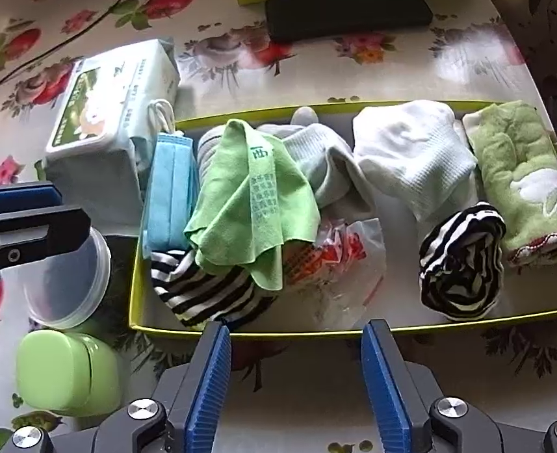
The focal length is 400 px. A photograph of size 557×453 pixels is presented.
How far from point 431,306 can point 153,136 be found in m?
0.218

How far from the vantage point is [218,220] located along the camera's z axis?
0.711 feet

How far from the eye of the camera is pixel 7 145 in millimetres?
366

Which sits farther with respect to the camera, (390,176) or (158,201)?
(158,201)

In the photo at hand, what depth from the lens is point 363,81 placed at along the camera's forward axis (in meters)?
0.318

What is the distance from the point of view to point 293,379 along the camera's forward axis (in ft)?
0.757

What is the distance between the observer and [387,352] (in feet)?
0.329

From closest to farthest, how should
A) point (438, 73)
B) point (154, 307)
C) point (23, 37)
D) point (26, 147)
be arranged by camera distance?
point (154, 307) → point (438, 73) → point (26, 147) → point (23, 37)

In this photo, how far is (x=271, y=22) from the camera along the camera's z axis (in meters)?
0.358

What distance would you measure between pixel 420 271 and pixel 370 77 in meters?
0.183

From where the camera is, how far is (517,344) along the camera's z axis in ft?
0.702

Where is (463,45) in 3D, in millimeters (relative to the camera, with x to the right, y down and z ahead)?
(174, -173, 324)

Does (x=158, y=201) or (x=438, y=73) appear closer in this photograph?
(x=158, y=201)

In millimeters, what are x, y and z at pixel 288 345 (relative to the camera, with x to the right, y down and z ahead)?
(6, 73, 240)

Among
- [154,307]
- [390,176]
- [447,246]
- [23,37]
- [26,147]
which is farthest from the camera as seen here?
[23,37]

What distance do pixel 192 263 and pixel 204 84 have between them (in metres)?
0.192

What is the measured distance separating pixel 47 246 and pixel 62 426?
0.192 m

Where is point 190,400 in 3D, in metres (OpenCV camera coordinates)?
(-0.021, 0.040, 0.085)

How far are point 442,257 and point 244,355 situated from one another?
0.437 feet

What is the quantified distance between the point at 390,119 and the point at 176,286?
0.168 meters

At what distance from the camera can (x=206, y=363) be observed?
10.0 centimetres

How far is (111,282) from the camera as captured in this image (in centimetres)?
23.6

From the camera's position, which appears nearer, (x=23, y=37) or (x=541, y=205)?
(x=541, y=205)
